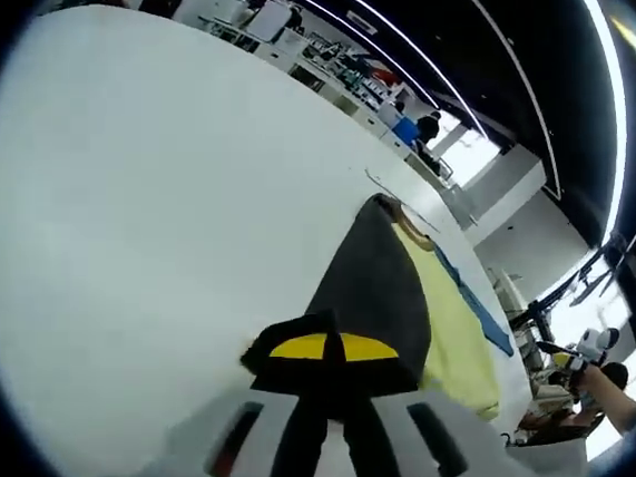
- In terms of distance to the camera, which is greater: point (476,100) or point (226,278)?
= point (476,100)
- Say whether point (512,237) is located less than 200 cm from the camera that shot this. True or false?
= False.
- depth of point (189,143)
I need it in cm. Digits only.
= 19.7
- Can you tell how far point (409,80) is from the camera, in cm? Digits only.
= 521.8
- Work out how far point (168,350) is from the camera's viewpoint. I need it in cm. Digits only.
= 9.3
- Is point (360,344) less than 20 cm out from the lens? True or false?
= True.
